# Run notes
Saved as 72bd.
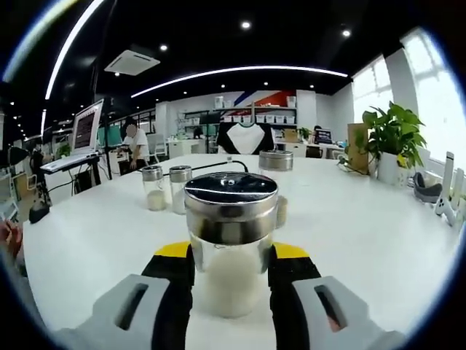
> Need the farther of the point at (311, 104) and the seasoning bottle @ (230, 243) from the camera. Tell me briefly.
Looks like the point at (311, 104).
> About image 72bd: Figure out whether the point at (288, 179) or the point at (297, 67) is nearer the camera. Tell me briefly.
Should be the point at (288, 179).
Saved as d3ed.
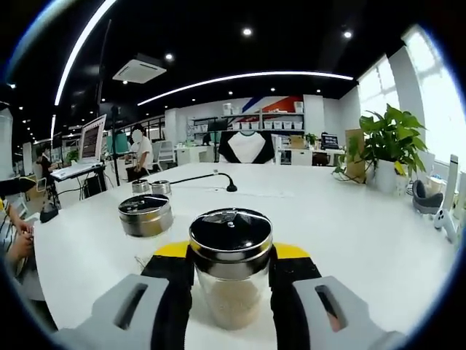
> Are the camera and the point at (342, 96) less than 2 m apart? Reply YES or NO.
NO
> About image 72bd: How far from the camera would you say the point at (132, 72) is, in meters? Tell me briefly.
Depth: 2.30 m.
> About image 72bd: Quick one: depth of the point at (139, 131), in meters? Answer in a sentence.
I'd estimate 2.00 m.
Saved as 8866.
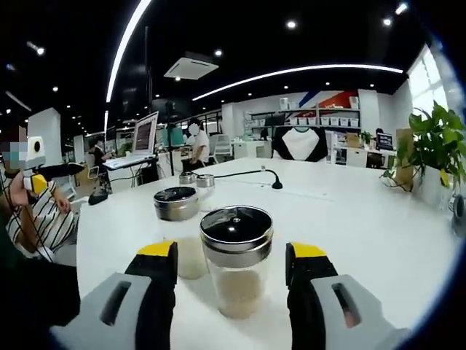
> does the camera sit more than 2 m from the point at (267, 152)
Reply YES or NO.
YES
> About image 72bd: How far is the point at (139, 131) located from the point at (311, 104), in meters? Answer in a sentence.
The distance is about 4.87 m.
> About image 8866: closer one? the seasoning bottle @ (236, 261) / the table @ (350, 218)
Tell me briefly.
the seasoning bottle
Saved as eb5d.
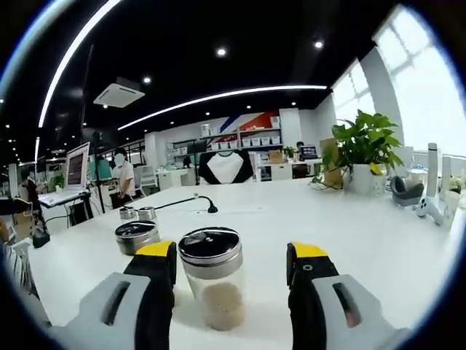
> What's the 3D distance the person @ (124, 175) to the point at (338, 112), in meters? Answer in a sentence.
It comes to 4.77 m.
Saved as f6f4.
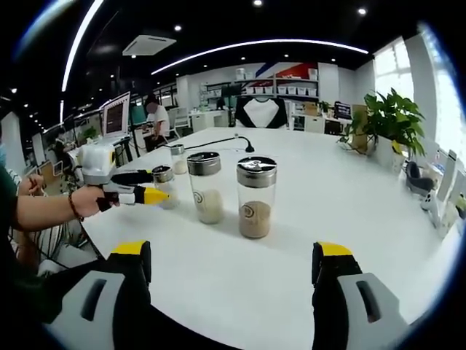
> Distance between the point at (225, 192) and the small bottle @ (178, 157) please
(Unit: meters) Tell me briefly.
~0.19 m
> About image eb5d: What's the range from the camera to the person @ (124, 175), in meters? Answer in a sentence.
It's about 1.93 m away.
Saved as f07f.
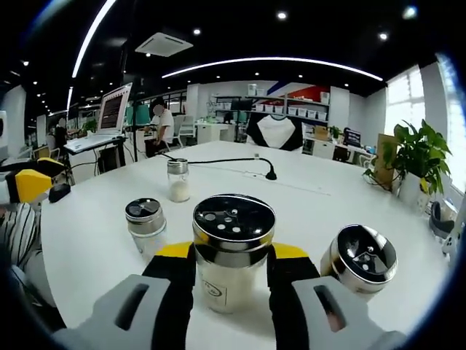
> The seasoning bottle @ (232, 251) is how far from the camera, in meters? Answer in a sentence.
The camera is 0.08 m from the seasoning bottle @ (232, 251).
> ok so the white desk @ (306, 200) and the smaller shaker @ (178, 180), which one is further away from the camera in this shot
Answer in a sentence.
The white desk, it's more distant.
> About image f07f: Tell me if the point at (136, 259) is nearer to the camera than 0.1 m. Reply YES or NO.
NO
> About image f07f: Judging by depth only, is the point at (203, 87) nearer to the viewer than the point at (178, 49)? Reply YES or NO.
NO
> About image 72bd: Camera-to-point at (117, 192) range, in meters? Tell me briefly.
Roughly 0.37 m.
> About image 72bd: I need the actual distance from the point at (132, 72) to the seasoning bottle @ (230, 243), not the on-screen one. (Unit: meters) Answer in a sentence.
I'd say 3.88 m.
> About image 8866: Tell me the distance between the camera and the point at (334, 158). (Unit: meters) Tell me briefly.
Close to 2.14 m.
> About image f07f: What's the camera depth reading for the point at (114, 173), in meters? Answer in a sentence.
I'd say 0.44 m.
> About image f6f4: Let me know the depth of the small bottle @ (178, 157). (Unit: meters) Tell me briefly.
About 0.44 m.
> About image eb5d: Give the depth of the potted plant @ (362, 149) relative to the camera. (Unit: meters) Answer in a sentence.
It's roughly 0.45 m from the lens.
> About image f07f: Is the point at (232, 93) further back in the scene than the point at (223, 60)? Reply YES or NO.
YES
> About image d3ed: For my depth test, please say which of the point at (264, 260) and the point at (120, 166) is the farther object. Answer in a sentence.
The point at (120, 166) sits farther back.
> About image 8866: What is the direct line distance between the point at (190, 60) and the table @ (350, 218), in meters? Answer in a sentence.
My estimate is 3.23 m.
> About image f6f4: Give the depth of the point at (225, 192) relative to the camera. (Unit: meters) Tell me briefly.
Depth: 0.36 m.
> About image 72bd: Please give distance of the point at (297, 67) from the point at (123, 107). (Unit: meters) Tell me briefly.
3.53 m or so.
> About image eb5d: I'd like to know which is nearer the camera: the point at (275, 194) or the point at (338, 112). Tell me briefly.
The point at (275, 194).
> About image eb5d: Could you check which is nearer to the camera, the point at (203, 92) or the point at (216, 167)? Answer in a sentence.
The point at (216, 167) is the nearer one.
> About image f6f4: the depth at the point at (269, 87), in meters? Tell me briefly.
About 4.38 m from the camera.
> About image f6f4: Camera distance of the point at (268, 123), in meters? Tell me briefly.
1.27 m.
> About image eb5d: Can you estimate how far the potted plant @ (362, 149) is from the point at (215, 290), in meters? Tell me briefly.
Just about 0.67 m.
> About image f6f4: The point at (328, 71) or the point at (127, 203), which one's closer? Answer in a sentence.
The point at (127, 203) is closer.
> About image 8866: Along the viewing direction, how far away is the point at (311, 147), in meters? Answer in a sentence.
It's 1.10 m away.
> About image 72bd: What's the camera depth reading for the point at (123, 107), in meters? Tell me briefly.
Looks like 1.50 m.
